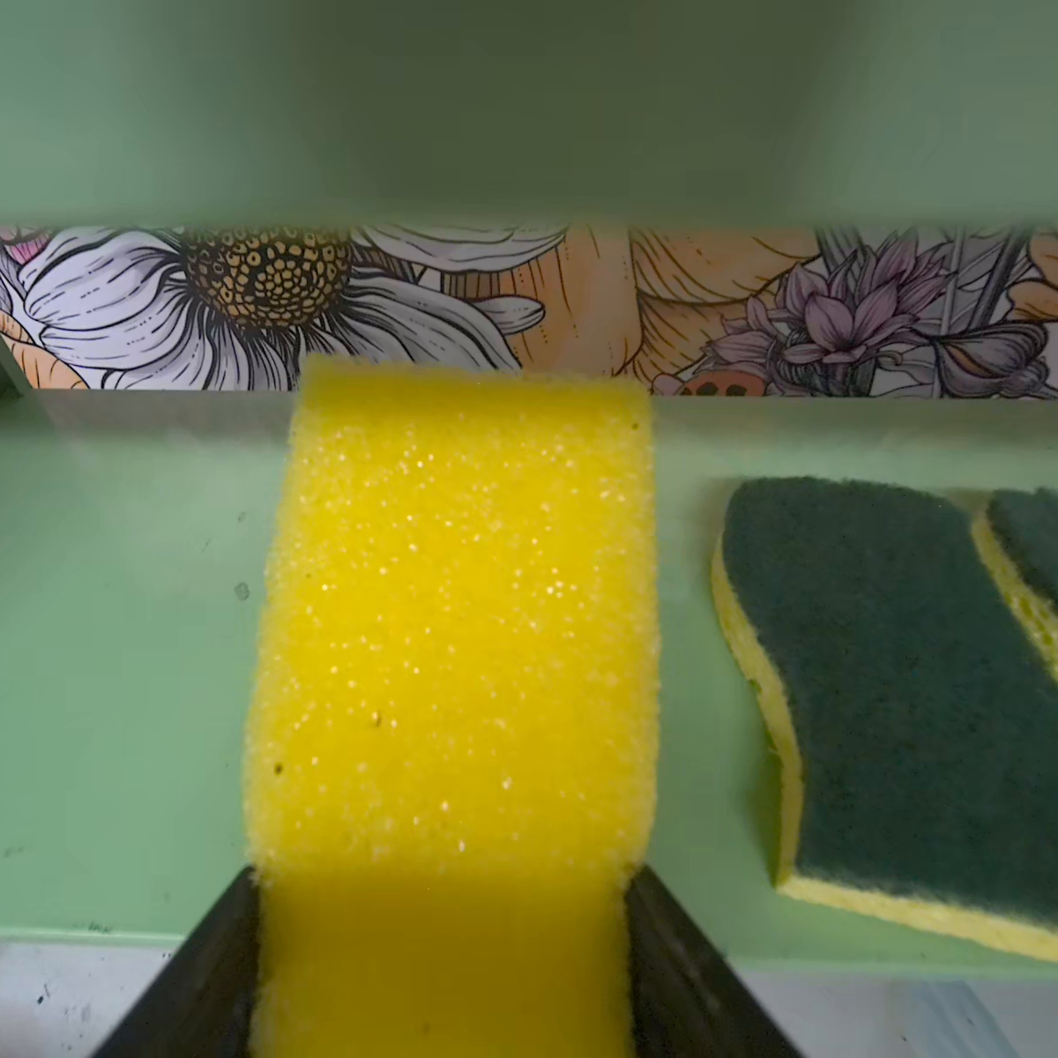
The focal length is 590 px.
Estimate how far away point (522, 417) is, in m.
0.109
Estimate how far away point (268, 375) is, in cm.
40.0
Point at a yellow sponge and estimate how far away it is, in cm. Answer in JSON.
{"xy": [457, 729], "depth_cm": 9.3}
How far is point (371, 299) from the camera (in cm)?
35.4
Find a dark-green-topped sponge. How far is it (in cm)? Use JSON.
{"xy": [957, 821], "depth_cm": 12.4}
